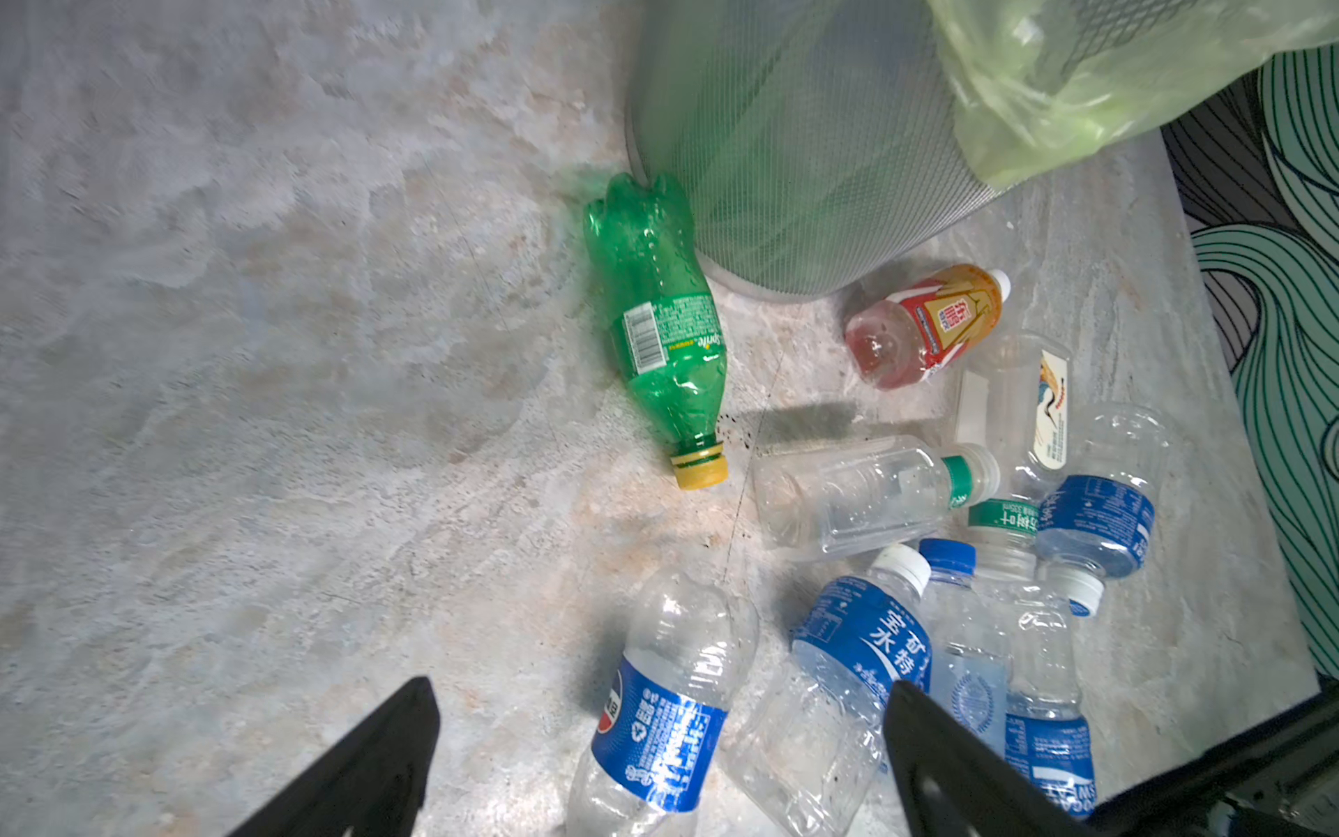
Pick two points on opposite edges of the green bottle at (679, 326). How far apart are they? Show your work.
True size ≈ 5.7 cm
Edge pixels: (613, 343), (717, 317)
Size in the image = √((717 - 613)² + (343 - 317)²) = 107 px
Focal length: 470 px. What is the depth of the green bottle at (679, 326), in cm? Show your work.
Depth = focal length × true size / size in the image = 470 × 5.7 / 107 = 25.0 cm
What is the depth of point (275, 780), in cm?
20.4
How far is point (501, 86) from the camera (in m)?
0.296
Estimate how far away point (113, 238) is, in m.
0.218
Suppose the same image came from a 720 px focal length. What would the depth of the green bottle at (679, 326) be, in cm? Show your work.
Depth = focal length × true size / size in the image = 720 × 5.7 / 107 = 38.4 cm
